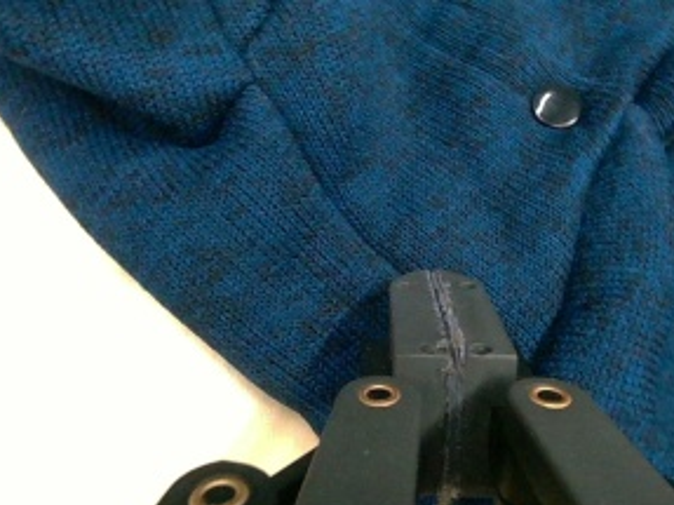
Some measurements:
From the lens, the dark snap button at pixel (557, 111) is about 6in away.
